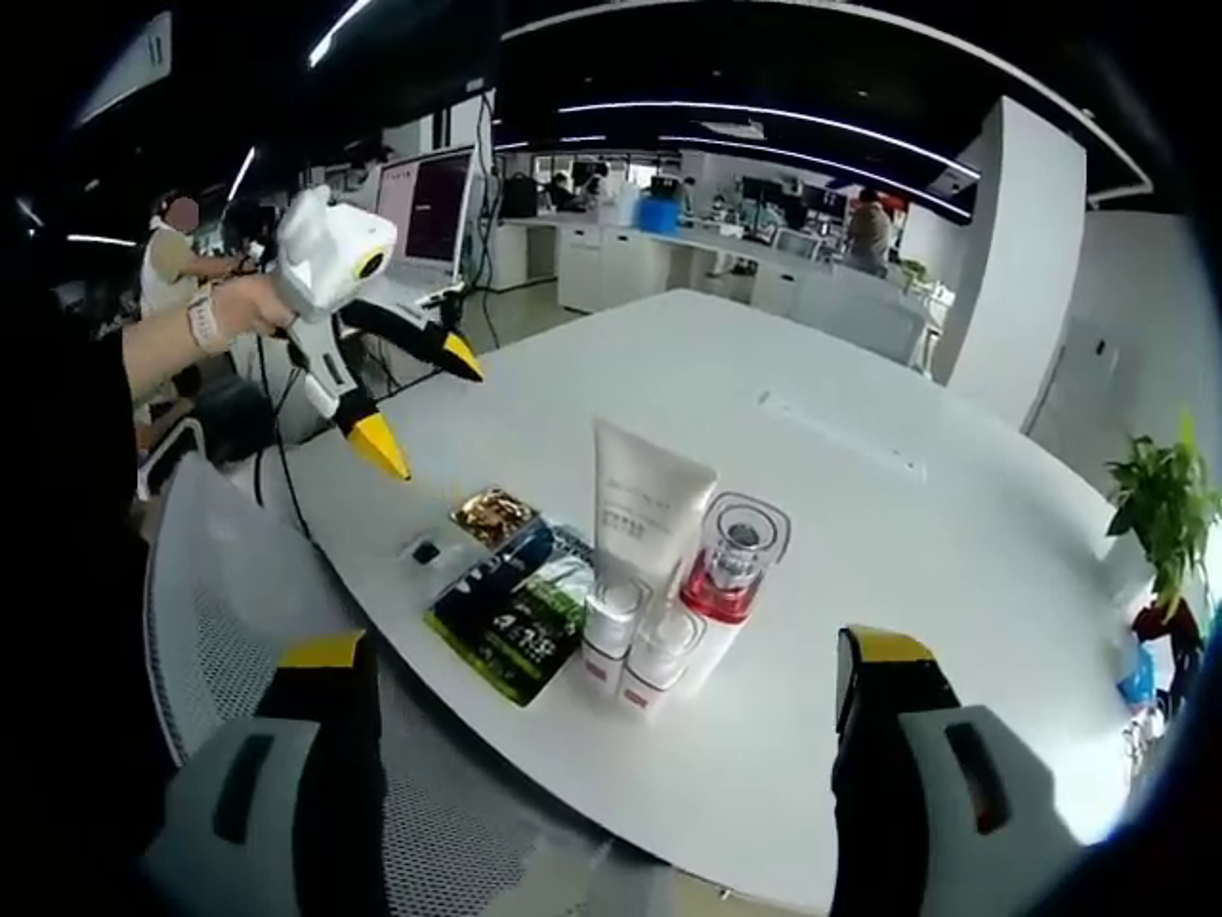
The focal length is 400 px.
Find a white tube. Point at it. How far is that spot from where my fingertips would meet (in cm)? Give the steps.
Where the fingertips would meet: at (641, 622), depth ≈ 12.8 cm
White tube: at (655, 491), depth ≈ 17.5 cm
Ahead = object depth - fingertip depth = 17.5 - 12.8 = 4.7 cm
Right of the fingertips ≈ 1.0 cm
Down from the fingertips ≈ -4.0 cm
Straight-line distance = sqrt(ahead^2 + right^2 + down^2) = sqrt(4.7^2 + 1.0^2 + (-4.0)^2) = 6.3 cm
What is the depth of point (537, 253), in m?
3.516
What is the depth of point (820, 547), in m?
0.364
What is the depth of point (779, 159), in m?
3.758
